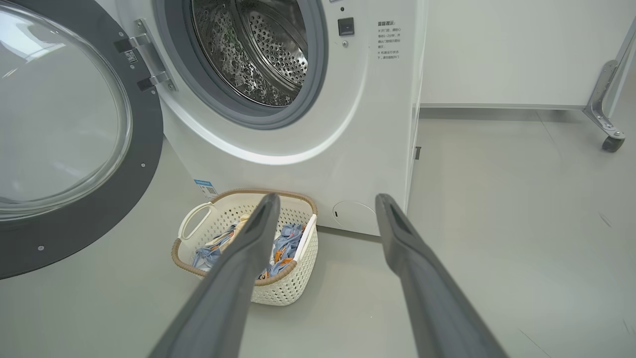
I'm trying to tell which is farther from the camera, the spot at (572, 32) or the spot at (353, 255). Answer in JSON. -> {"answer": "spot at (572, 32)"}
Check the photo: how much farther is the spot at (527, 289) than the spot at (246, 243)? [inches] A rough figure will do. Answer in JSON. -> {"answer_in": 15}
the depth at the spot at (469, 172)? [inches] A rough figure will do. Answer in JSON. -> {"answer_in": 29}
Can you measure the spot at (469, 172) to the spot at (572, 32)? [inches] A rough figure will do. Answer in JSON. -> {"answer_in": 20}
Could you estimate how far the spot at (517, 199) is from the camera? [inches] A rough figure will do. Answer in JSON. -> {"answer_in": 24}
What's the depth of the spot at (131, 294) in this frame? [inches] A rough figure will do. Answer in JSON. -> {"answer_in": 23}
